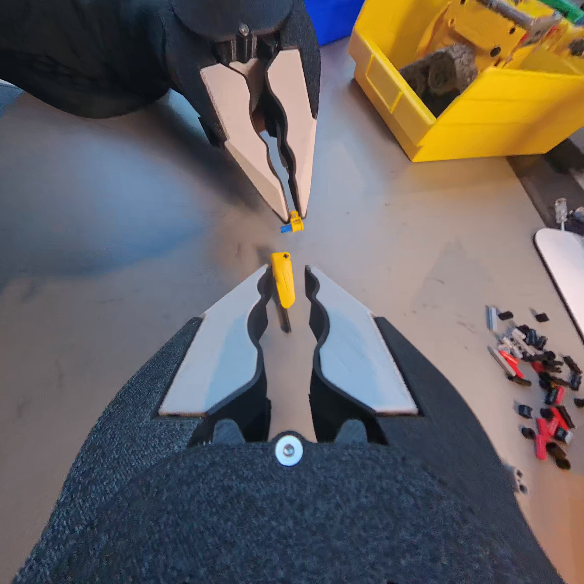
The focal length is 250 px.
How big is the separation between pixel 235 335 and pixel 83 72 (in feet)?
1.025

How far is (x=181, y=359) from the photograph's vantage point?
0.252 feet

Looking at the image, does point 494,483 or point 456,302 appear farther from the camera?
point 456,302

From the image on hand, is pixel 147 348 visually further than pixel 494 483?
Yes

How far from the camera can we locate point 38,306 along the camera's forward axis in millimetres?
159

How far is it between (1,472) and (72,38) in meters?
0.322

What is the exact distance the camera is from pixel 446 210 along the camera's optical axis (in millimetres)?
280

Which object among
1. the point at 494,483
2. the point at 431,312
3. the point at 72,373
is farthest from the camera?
the point at 431,312

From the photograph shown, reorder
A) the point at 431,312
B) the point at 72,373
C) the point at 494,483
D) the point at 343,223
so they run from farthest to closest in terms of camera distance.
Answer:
the point at 343,223 > the point at 431,312 > the point at 72,373 > the point at 494,483

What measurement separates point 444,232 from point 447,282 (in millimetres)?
64

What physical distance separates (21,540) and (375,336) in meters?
0.189

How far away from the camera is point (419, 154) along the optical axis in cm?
29.5

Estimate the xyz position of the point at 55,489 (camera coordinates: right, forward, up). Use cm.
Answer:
(-12.0, 12.5, -10.1)

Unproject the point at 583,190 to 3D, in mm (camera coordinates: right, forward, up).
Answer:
(425, 358, 149)

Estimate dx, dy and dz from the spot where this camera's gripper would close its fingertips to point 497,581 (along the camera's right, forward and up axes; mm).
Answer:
(31, -116, -58)

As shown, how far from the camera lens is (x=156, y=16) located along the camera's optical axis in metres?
0.191

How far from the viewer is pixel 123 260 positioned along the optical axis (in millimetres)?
183

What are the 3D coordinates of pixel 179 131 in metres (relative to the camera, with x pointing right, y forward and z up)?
(-0.116, 0.251, 0.165)

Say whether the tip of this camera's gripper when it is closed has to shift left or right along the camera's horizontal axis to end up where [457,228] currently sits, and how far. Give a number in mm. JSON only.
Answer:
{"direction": "right", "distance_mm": 182}

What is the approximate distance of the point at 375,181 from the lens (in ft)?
0.912

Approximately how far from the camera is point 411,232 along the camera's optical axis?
0.253 metres

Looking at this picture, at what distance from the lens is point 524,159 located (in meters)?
0.363

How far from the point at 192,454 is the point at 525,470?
241 millimetres

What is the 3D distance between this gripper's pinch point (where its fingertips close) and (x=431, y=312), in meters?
0.142

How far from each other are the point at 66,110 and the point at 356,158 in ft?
0.961

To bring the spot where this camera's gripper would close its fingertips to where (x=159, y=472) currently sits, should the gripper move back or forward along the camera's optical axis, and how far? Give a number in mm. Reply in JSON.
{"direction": "back", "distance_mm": 105}

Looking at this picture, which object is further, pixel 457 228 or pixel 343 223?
pixel 457 228
